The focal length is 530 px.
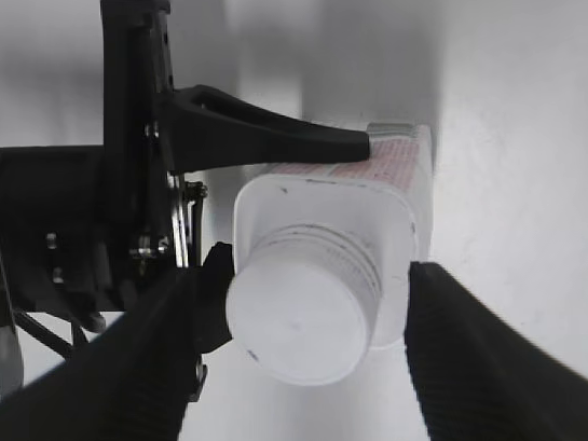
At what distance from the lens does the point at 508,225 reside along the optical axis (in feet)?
0.782

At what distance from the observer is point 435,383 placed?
0.102 meters

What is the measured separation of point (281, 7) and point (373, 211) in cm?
12.6

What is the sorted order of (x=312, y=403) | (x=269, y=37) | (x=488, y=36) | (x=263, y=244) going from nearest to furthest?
(x=263, y=244)
(x=488, y=36)
(x=269, y=37)
(x=312, y=403)

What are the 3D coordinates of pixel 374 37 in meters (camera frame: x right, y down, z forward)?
(0.035, -0.079, 0.224)

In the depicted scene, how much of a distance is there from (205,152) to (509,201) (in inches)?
5.42

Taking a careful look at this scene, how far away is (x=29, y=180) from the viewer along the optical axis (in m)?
0.173

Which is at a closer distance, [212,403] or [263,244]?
[263,244]

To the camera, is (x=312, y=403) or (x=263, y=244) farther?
(x=312, y=403)

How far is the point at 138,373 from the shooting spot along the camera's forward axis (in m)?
0.084

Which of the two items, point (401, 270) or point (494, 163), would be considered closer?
point (401, 270)

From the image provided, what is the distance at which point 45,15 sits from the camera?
271mm

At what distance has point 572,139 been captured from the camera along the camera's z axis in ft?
0.705

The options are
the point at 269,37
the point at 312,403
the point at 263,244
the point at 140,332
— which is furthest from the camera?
the point at 312,403

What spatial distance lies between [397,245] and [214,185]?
149 millimetres

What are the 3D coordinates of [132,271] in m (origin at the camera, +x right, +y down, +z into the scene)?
(-0.055, 0.017, 0.184)

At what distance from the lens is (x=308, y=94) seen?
24.4cm

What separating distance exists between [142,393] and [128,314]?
0.016 m

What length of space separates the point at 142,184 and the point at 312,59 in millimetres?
99

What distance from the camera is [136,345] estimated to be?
0.086 m

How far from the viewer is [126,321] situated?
0.093m

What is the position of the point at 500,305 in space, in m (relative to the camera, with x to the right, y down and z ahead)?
(0.099, 0.041, 0.256)
